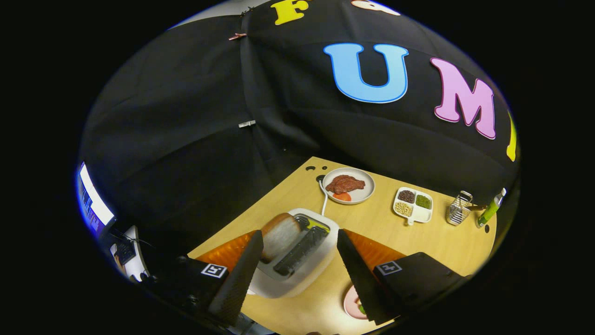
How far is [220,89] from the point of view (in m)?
0.562

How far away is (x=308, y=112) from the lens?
684mm

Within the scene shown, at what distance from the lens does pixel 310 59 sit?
478mm

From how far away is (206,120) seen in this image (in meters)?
0.577

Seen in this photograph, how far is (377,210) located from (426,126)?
41.0cm

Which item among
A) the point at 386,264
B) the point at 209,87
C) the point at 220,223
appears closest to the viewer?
the point at 386,264

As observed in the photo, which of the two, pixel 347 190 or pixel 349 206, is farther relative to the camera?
pixel 347 190

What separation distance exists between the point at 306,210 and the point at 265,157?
70.3 centimetres

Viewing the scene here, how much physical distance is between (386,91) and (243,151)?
772mm

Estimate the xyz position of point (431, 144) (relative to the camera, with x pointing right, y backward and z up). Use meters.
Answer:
(0.508, -0.427, 0.132)

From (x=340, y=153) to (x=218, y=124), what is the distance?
0.630m

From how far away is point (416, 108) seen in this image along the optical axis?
38.6 cm

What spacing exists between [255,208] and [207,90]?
2.160ft

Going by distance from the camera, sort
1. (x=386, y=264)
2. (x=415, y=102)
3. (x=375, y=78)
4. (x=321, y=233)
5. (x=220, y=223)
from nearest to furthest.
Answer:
1. (x=386, y=264)
2. (x=321, y=233)
3. (x=415, y=102)
4. (x=375, y=78)
5. (x=220, y=223)

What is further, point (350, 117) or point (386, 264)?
point (350, 117)

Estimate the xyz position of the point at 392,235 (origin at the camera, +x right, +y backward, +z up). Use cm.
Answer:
(26.8, -35.8, -21.0)

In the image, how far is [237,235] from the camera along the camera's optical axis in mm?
430

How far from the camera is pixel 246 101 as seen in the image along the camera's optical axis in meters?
0.707

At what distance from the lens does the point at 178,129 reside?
0.480 metres

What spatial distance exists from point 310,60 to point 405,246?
2.819 feet

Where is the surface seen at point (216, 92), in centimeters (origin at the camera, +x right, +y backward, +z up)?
(-41.4, -55.7, 45.6)

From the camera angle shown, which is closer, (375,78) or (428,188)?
(375,78)

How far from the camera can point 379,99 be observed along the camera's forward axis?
0.461 m
